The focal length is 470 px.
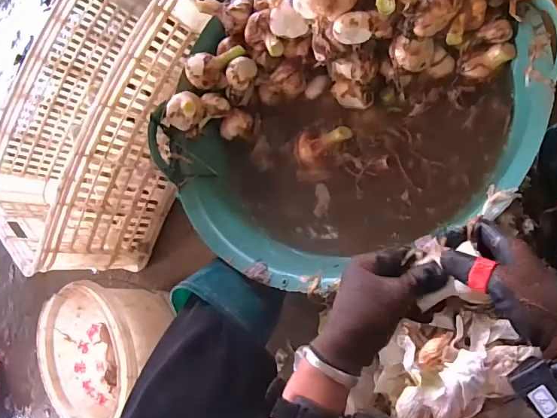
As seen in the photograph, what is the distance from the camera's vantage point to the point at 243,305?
0.584 meters

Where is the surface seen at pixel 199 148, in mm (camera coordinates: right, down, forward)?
(-129, -97, 734)

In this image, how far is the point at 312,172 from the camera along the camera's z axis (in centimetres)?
68.7

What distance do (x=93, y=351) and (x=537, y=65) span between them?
0.928m

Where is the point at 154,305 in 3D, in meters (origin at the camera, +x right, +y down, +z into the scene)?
(-0.223, 0.155, 0.782)

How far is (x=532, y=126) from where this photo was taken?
49.0 cm

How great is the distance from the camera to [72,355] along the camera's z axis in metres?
0.828

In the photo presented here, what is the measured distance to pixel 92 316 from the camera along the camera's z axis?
2.863 ft

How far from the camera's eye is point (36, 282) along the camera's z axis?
3.991 ft

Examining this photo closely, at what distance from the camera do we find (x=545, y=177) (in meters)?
0.581

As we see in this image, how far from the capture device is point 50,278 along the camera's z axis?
1197 millimetres

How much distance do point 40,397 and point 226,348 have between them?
3.281ft

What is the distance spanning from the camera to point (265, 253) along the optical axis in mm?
639

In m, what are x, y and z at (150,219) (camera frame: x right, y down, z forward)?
(-0.259, 0.014, 0.906)
